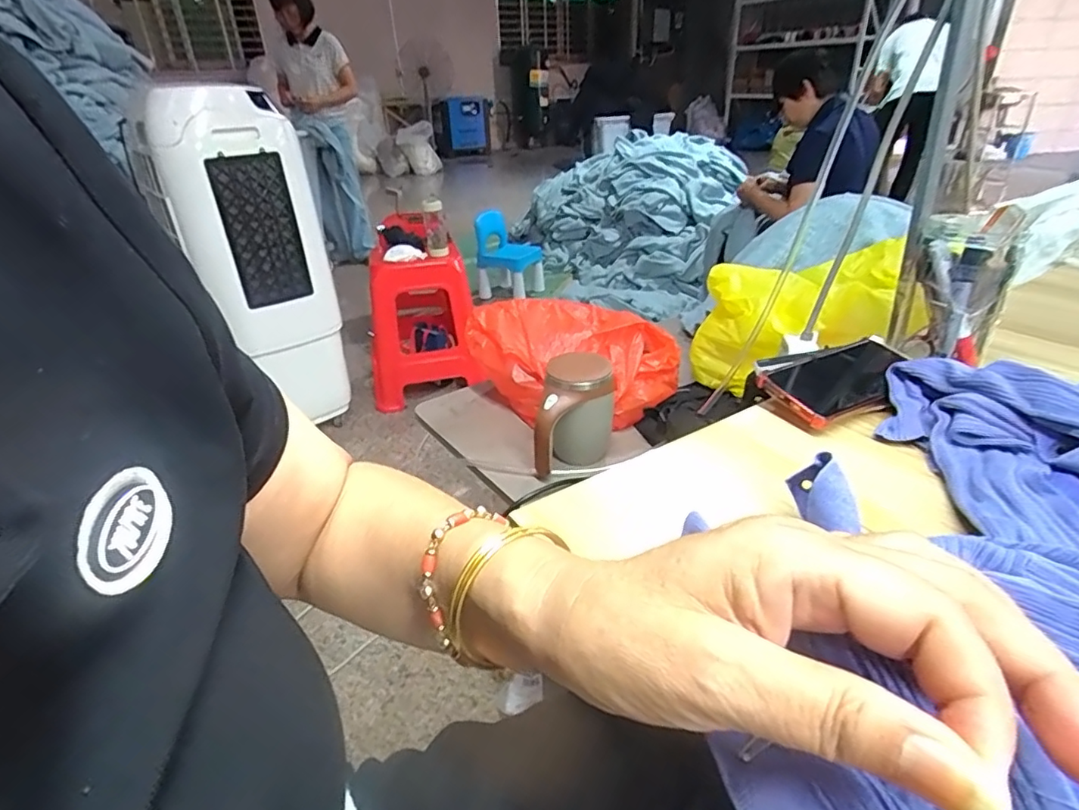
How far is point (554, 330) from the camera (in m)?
0.835
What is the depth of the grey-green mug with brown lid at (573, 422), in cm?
73.9
